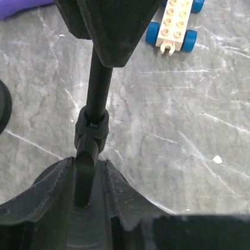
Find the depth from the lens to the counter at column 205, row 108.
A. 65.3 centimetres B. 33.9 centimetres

B

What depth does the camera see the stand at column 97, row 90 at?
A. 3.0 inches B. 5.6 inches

B

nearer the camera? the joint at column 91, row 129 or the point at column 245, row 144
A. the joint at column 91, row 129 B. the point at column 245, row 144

A

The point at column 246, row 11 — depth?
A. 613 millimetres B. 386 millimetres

B

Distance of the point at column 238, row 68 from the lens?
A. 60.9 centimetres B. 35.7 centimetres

B

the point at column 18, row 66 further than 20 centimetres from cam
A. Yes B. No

A

